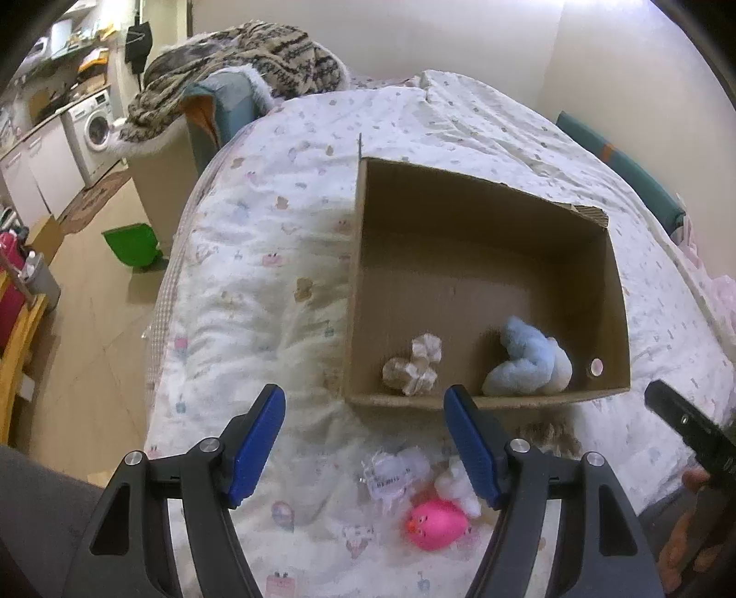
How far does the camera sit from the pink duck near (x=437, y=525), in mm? 157
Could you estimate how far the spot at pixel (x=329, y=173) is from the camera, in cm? 46.2
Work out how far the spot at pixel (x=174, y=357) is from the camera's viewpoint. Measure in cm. 24.3
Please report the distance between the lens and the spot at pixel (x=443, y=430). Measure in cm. 23.2
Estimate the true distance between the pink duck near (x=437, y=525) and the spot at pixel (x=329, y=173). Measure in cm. 51.8
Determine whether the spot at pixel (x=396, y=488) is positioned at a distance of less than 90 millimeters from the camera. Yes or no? no
